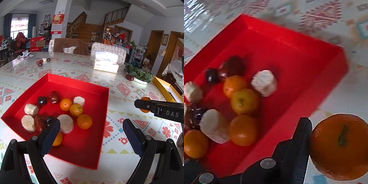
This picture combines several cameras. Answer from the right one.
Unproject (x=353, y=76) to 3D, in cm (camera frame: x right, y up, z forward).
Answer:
(8.9, 1.8, 23.0)

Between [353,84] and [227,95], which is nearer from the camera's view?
[353,84]

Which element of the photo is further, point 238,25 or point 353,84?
point 238,25

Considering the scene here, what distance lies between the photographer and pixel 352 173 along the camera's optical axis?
0.316 feet

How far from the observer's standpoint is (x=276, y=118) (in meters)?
0.242

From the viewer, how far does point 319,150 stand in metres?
0.102

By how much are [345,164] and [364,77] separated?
0.155m

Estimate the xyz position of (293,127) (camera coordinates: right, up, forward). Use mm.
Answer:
(17, -37, 213)

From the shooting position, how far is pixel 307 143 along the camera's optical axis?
10.6 centimetres

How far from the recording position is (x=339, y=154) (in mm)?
95

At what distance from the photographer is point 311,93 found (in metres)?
0.208

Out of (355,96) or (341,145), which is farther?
(355,96)

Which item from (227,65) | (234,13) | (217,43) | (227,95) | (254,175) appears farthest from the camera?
(234,13)

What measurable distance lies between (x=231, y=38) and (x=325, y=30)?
0.179 metres

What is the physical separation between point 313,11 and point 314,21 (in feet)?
0.115

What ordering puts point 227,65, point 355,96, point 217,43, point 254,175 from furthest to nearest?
1. point 217,43
2. point 227,65
3. point 355,96
4. point 254,175

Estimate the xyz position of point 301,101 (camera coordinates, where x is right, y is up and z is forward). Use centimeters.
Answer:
(2.5, -0.9, 20.3)

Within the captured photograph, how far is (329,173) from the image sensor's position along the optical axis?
0.101 m

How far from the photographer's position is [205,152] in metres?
0.249

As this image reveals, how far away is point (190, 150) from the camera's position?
0.238 m

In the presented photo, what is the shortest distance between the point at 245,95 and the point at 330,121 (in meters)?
0.152

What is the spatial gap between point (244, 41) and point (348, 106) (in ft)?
0.774

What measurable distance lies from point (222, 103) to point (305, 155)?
216 mm
